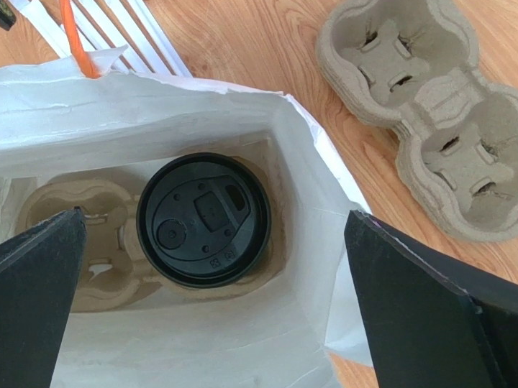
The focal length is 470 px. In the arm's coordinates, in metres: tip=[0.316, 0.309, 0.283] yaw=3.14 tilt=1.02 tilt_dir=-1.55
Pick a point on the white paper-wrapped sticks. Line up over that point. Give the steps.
White paper-wrapped sticks: pixel (97, 13)
Going straight down, the gripper lands at: (227, 225)
Offset right in the picture ≈ -0.122 m
Offset up in the picture ≈ 0.201 m
Picture right, in the arm's axes = (cos(yaw), sin(yaw)) = (cos(3.14), sin(3.14)) = (-1.000, 0.002)
Picture up, in the arm's axes = (-sin(yaw), cos(yaw)) = (-0.002, -1.000)
Move = offset right × picture right + offset up × picture up = -0.122 × (-1.000, 0.002) + 0.201 × (-0.002, -1.000) = (0.122, -0.201) m
New position = tip + move = (0.316, 0.309) + (0.122, -0.201) = (0.438, 0.108) m
Length of the move = √(0.122² + (-0.201)²) = 0.235 m
Lined up already (within 0.02 m)? 0.235 ≥ 0.02, so no
